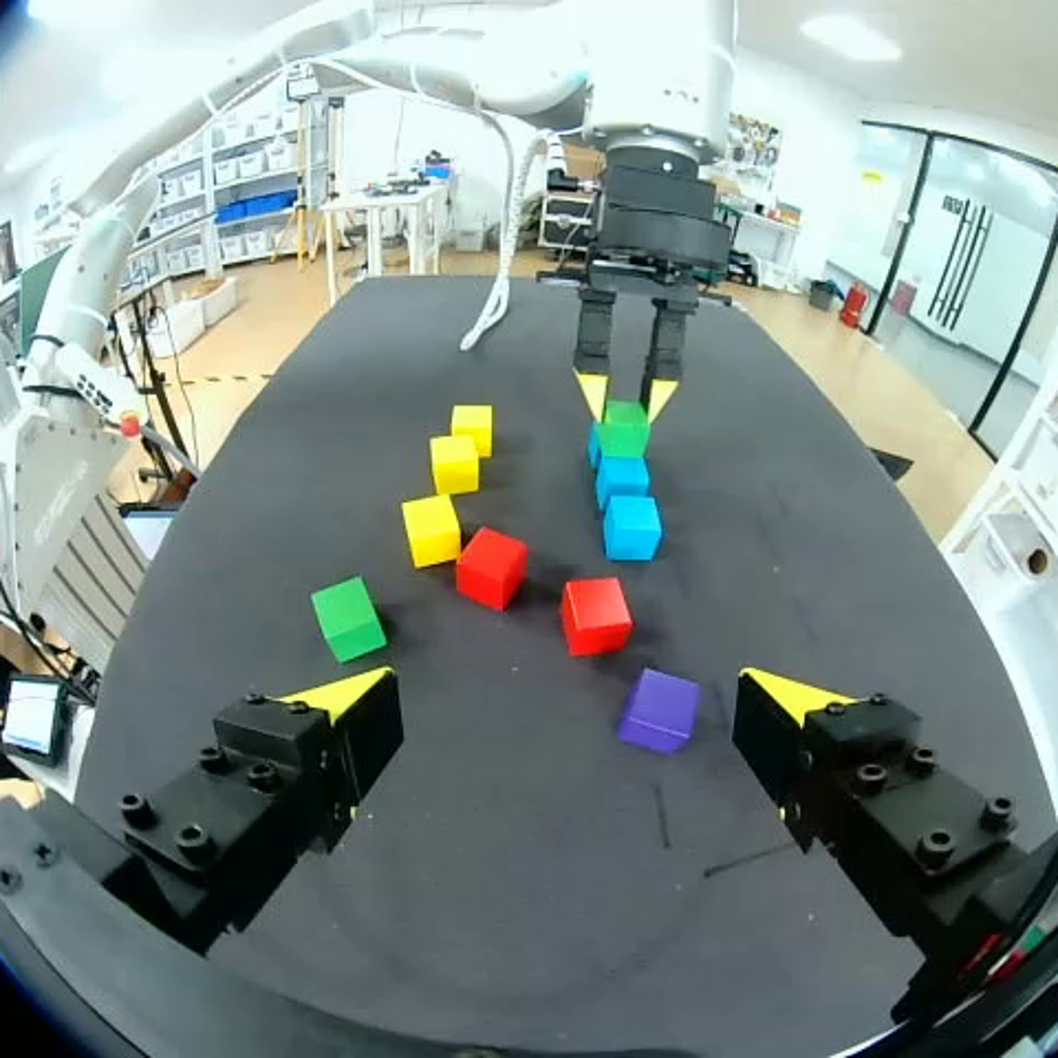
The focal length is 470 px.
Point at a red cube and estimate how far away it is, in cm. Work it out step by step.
Location: (598, 622)
Edge pixels: (590, 580), (601, 650)
Apparent size = sqrt((601 - 590)**2 + (650 - 580)**2) = 71 px
Actual size ~ 3.8 cm
Depth = focal length * actual size / apparent size = 470 * 3.8 / 71 = 25.2 cm
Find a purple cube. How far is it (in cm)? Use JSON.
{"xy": [662, 706], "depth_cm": 20.1}
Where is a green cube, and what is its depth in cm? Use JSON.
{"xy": [347, 618], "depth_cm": 20.7}
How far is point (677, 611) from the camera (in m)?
0.279
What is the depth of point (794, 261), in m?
4.092
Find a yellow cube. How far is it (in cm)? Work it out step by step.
Location: (430, 519)
Edge pixels: (426, 499), (439, 562)
Apparent size = sqrt((439 - 426)**2 + (562 - 499)**2) = 64 px
Actual size ~ 3.8 cm
Depth = focal length * actual size / apparent size = 470 * 3.8 / 64 = 27.9 cm
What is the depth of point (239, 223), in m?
3.009
